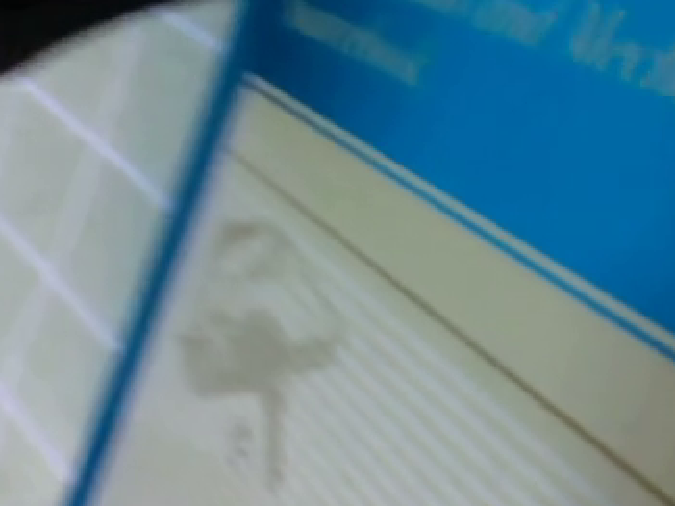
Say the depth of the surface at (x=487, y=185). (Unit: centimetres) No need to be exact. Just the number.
19
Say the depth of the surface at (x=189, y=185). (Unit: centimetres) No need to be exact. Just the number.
26
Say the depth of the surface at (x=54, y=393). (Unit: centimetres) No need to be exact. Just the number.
32
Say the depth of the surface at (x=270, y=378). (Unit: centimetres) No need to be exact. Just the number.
24
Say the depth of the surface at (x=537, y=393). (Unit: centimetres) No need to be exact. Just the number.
18
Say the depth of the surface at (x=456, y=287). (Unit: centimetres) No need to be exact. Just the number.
20
